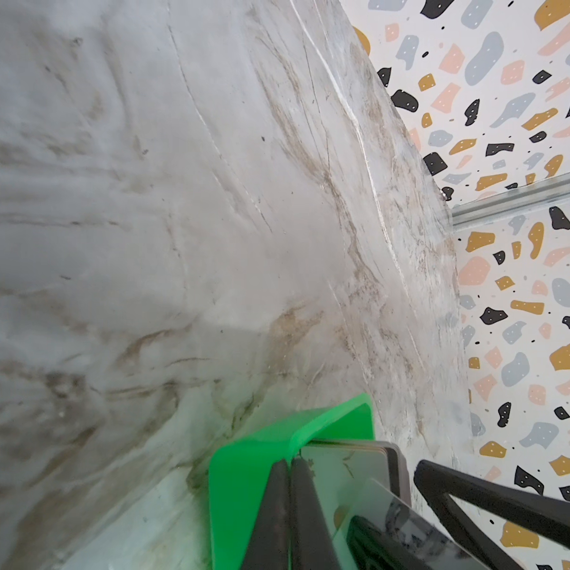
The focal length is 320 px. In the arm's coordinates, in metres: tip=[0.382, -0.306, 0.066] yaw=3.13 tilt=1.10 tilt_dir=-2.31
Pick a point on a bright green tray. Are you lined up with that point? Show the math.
Bright green tray: at (242, 461)
Where the gripper would land if lowered vertically: (185, 457)
Error right in the picture ≈ 0.007 m
Error up in the picture ≈ 0.000 m
Picture right, in the arm's axes = (cos(yaw), sin(yaw)) = (cos(3.13), sin(3.13)) = (-1.000, 0.012)
Picture up, in the arm's axes = (-sin(yaw), cos(yaw)) = (-0.012, -1.000)
Move = error right · picture right + error up · picture up = 0.007 · (-1.000, 0.012) + 0.000 · (-0.012, -1.000) = (-0.007, 0.000) m
Goal = tip + move = (0.382, -0.306) + (-0.007, 0.000) = (0.375, -0.306) m
Length of the move = √((-0.007)² + 0.000²) = 0.007 m
Lined up (within 0.02 m)? 0.007 < 0.02, so yes
